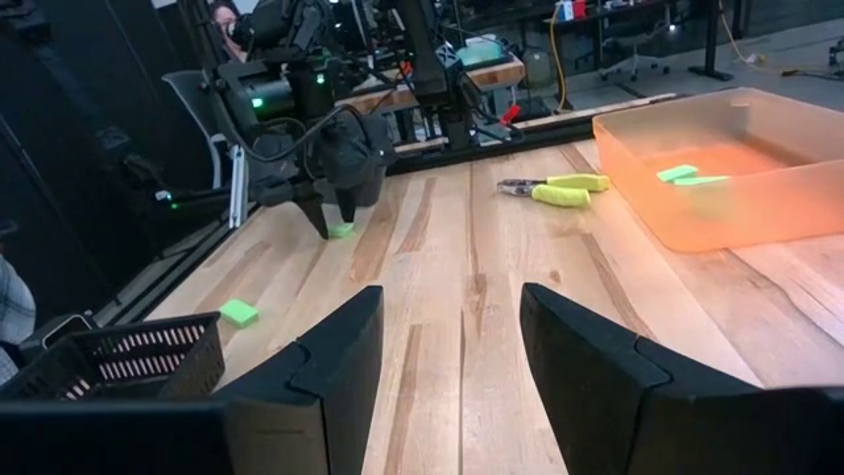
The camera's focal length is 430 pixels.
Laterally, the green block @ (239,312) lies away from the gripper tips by 7.6 inches to the left.
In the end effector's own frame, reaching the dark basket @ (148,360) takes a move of 9.7 inches to the left, 6.8 inches down and 8.4 inches forward.
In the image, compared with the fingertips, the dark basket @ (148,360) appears lower.
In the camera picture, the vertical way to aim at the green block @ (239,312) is down.
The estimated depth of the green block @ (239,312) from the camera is 17.0 inches.
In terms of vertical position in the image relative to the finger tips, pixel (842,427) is further down.
